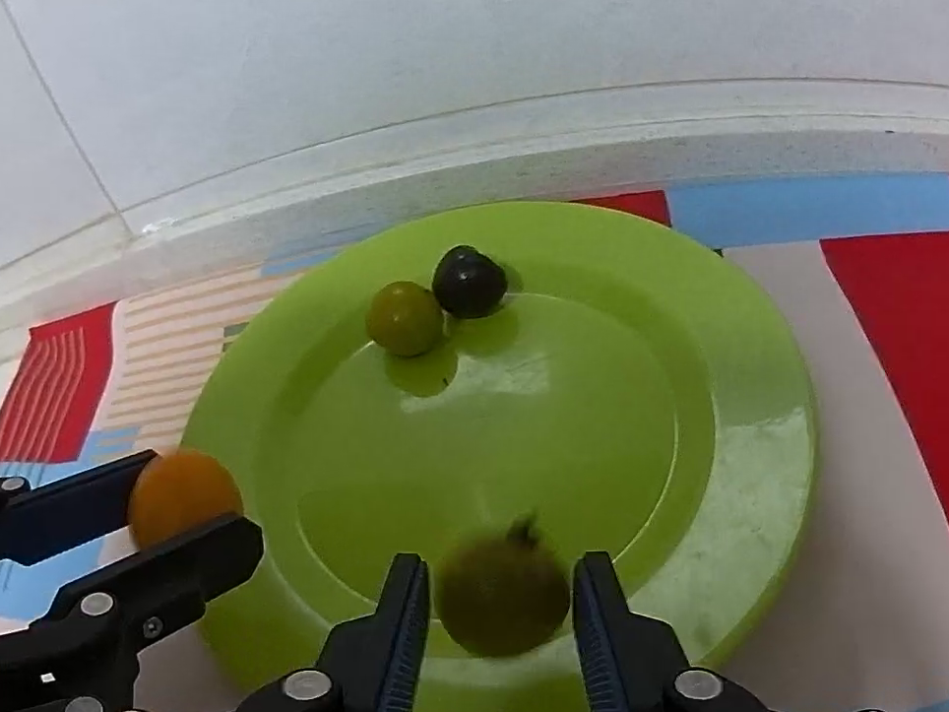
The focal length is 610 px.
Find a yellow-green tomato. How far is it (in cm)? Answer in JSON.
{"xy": [403, 318], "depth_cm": 21.9}
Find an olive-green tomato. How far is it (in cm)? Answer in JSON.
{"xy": [504, 593], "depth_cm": 11.0}
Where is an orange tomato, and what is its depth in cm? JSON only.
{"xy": [181, 493], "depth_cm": 14.0}
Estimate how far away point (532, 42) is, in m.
0.216
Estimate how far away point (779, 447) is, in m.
0.164
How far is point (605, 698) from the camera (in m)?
0.081
